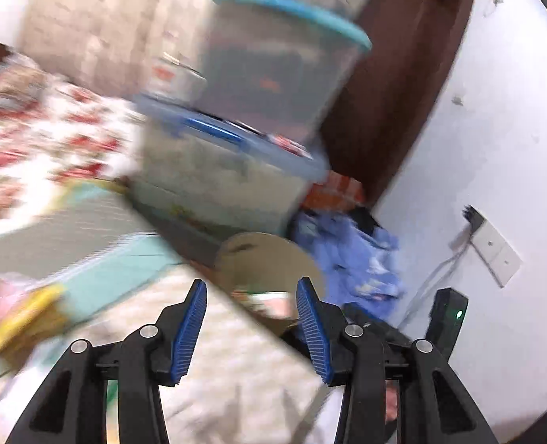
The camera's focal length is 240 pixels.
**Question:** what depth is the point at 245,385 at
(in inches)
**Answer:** It's roughly 9.3 inches from the lens.

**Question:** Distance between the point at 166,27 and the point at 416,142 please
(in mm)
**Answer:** Somewhere around 1330 millimetres.

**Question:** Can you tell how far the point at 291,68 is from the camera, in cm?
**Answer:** Close to 42.3 centimetres.

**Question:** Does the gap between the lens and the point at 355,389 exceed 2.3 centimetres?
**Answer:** Yes.

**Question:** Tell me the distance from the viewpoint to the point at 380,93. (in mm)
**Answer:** 1090 millimetres.

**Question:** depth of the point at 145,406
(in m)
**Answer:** Approximately 0.042 metres.

